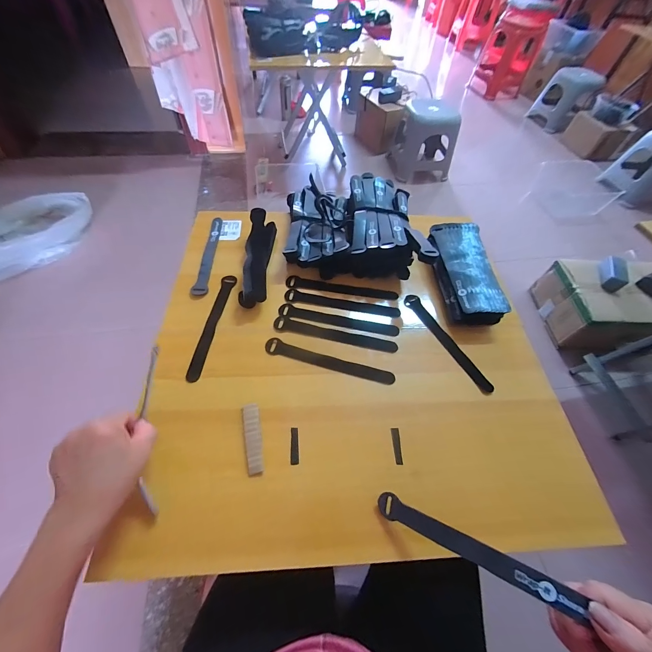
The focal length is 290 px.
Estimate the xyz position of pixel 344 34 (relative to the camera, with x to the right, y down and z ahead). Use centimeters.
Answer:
(8.0, -125.4, 124.8)

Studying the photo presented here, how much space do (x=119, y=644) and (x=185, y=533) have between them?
532mm

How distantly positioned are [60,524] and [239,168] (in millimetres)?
1585

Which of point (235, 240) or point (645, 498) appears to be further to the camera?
point (645, 498)

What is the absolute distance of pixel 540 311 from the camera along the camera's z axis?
1.13 meters

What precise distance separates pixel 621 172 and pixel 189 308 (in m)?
2.33

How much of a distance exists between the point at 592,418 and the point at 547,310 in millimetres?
390

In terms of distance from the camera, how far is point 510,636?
489 millimetres

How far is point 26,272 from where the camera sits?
1.11m

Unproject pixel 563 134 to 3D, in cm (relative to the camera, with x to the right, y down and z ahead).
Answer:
(158.6, -127.6, 193.3)

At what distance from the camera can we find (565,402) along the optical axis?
1.01 m

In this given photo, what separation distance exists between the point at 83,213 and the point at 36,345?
1.758 feet

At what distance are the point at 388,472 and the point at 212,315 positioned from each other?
34.2 centimetres

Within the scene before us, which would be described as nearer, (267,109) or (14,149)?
(14,149)

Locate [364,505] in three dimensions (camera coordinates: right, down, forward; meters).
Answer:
(0.045, 0.211, 0.340)

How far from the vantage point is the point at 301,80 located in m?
1.70

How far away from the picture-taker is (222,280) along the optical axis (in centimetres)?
50.5

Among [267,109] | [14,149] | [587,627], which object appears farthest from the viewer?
[267,109]

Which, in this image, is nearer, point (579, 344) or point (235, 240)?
point (235, 240)

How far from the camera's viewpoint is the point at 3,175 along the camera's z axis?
1.26 metres

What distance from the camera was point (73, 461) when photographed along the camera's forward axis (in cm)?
26.5

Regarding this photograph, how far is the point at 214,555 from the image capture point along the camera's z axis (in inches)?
12.31

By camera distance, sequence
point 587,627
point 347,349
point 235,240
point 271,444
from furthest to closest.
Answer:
point 235,240, point 347,349, point 271,444, point 587,627
